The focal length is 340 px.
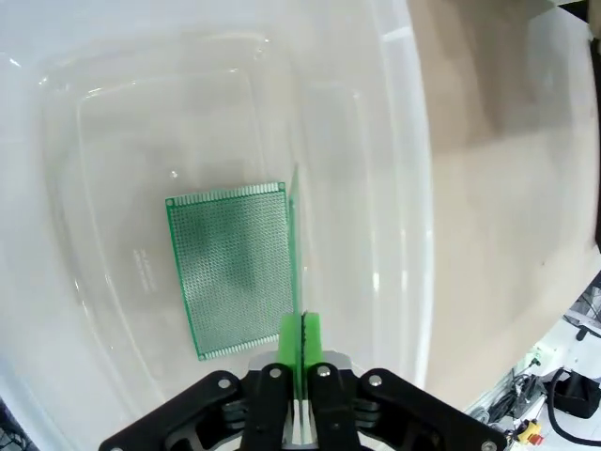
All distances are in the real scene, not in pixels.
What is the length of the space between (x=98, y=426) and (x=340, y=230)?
25.7 centimetres

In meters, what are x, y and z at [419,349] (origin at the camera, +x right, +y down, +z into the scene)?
(0.068, 0.069, 0.178)

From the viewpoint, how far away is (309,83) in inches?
8.66

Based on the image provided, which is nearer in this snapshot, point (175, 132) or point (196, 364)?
point (175, 132)

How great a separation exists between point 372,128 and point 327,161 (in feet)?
0.199

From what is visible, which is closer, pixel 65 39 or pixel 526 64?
pixel 65 39

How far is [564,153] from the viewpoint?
15.80 inches

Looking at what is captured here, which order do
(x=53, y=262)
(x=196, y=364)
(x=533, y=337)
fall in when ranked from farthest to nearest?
(x=533, y=337) → (x=196, y=364) → (x=53, y=262)

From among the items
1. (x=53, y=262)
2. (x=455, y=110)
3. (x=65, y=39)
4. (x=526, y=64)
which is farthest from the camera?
(x=526, y=64)

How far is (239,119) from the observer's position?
0.677 ft

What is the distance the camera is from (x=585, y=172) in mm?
455

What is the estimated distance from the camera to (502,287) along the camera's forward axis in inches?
15.04

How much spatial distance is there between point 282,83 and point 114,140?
0.114m

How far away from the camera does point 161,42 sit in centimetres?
17.4

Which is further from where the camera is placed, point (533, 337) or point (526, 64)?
point (533, 337)

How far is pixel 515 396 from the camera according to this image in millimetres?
791

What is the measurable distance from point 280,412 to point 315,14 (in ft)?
0.791

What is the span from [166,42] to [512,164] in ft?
1.214

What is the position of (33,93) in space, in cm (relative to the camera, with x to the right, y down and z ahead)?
(-16.1, -8.1, 14.5)

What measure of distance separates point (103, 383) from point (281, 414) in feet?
0.637

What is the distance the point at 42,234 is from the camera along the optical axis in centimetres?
16.8

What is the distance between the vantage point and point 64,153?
6.51 inches

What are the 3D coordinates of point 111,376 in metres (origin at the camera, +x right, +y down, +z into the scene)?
(-0.139, 0.107, 0.204)
